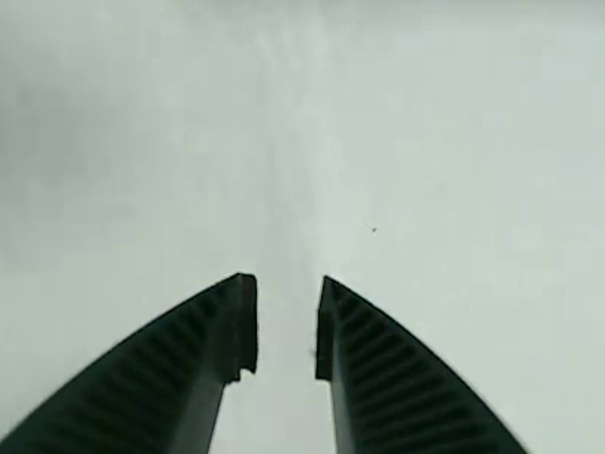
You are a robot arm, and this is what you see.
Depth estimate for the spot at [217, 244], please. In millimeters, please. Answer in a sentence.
Seen from the camera, the spot at [217, 244] lies at a depth of 215 mm.
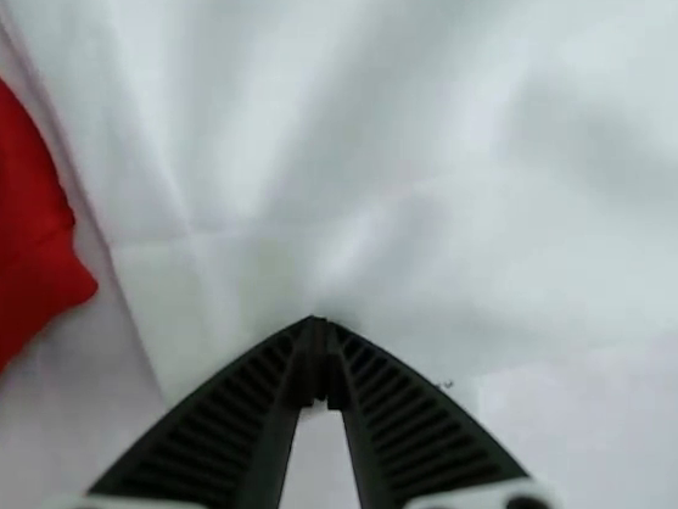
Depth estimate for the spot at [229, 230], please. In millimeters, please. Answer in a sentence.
Seen from the camera, the spot at [229, 230] lies at a depth of 121 mm.
